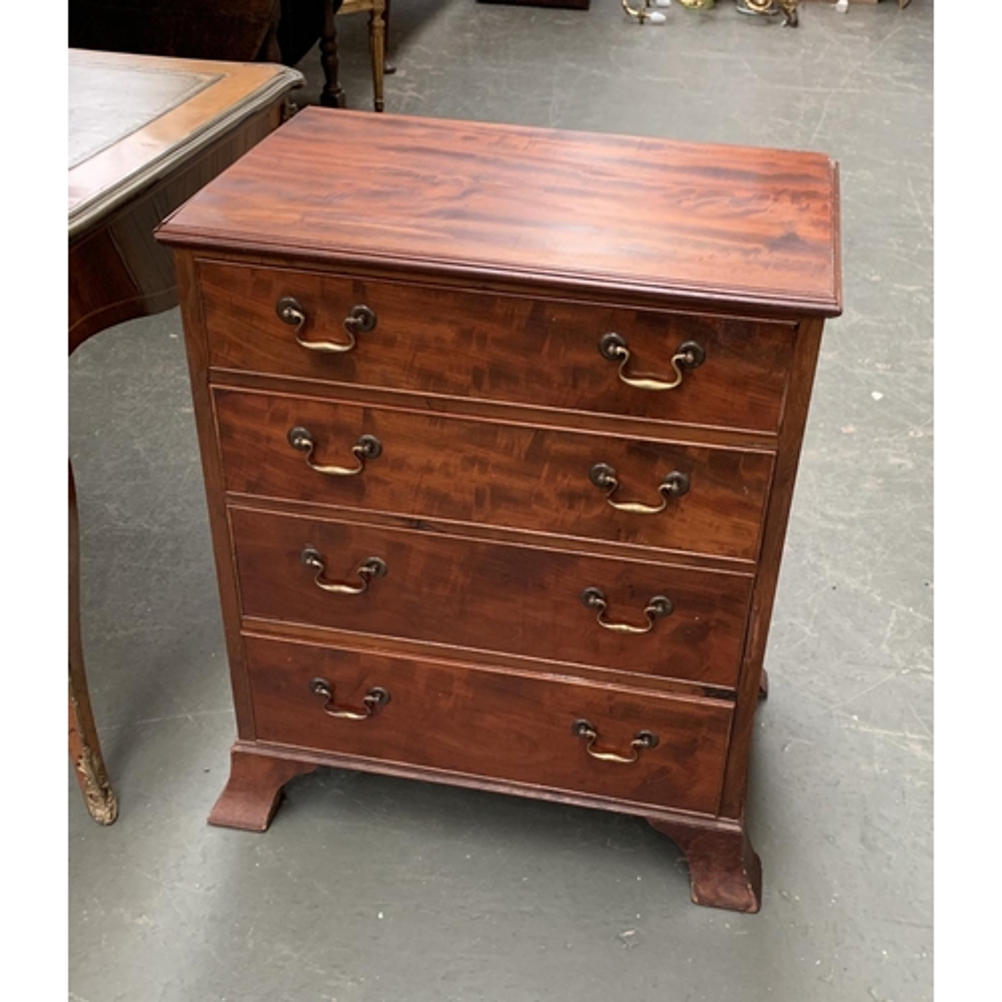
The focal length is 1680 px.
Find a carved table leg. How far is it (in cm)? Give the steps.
Position in the image: (81, 710)
Opposite edges: (73, 481), (101, 822)
Span in pixels = √((101 − 73)² + (822 − 481)²) = 342 px
Actual span ≈ 37.2 cm
Depth = focal length × actual span ÷ span in pixels = 1680 × 37.2 ÷ 342 = 182.7 cm
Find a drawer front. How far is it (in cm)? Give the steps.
Position in the image: (495, 347)
Opposite edges: (203, 307), (784, 379)
Span in pixels = √((784 − 203)² + (379 − 307)²) = 585 px
Actual span ≈ 53.1 cm
Depth = focal length × actual span ÷ span in pixels = 1680 × 53.1 ÷ 585 = 152.5 cm
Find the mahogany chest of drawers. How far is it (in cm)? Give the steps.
Position in the image: (508, 457)
Opposite edges: (459, 127), (562, 800)
Span in pixels = √((562 − 459)² + (800 − 127)²) = 681 px
Actual span ≈ 65.2 cm
Depth = focal length × actual span ÷ span in pixels = 1680 × 65.2 ÷ 681 = 160.8 cm
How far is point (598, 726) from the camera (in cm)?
172.5
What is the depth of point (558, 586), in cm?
164.6
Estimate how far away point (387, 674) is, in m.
1.749
